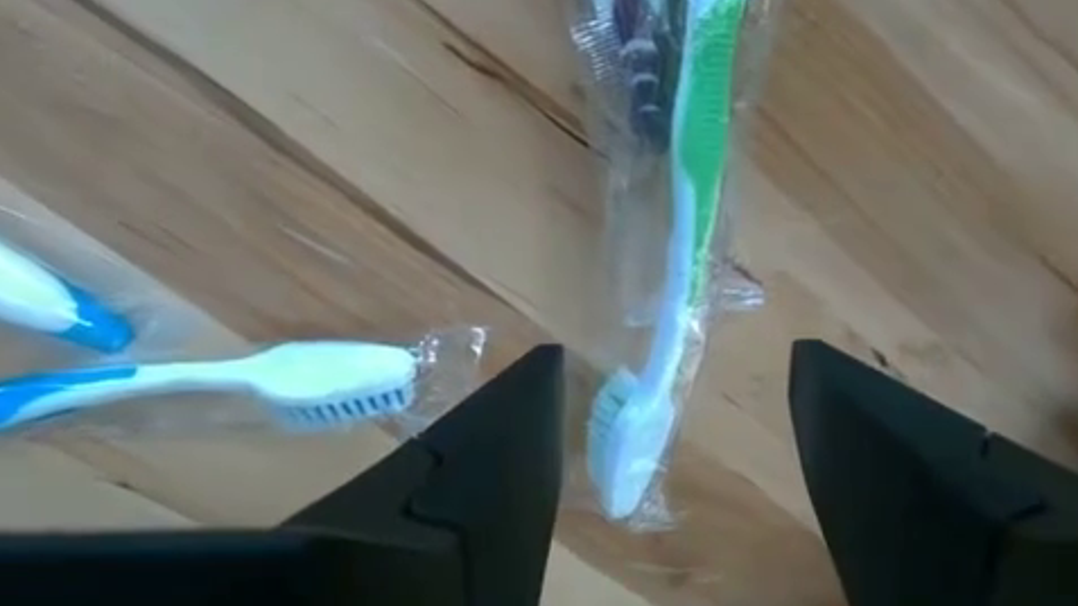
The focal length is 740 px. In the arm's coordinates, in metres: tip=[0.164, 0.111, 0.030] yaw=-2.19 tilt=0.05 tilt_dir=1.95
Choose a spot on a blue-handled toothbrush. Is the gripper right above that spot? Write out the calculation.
Blue-handled toothbrush: at (157, 390)
Where the gripper would land: (683, 284)
Offset right in the image: about -0.109 m
Offset up in the image: about -0.028 m
Image right, in the arm's axes = (cos(yaw), sin(yaw)) = (cos(-2.19), sin(-2.19)) = (-0.580, -0.814)
Image up, in the arm's axes = (-sin(yaw), cos(yaw)) = (0.814, -0.580)
Move = offset right * image right + offset up * image up = -0.109 * (-0.580, -0.814) + (-0.028) * (0.814, -0.580) = (0.040, 0.105) m
Target = tip + move = (0.164, 0.111) + (0.040, 0.105) = (0.204, 0.216) m
Length of the move = sqrt(0.040^2 + 0.105^2) = 0.112 m
Lined up (within 0.02 m)? 0.112 >= 0.02, so no
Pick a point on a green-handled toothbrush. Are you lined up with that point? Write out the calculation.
Green-handled toothbrush: at (679, 175)
Where the gripper would land: (683, 284)
Offset right in the image: about -0.002 m
Offset up in the image: about 0.020 m
Image right, in the arm's axes = (cos(yaw), sin(yaw)) = (cos(-2.19), sin(-2.19)) = (-0.580, -0.814)
Image up, in the arm's axes = (-sin(yaw), cos(yaw)) = (0.814, -0.580)
Move = offset right * image right + offset up * image up = -0.002 * (-0.580, -0.814) + 0.020 * (0.814, -0.580) = (0.017, -0.010) m
Target = tip + move = (0.164, 0.111) + (0.017, -0.010) = (0.181, 0.101) m
Length of the move = sqrt(0.017^2 + (-0.010)^2) = 0.01972 m
Lined up (within 0.02 m)? 0.01972 < 0.02, so yes
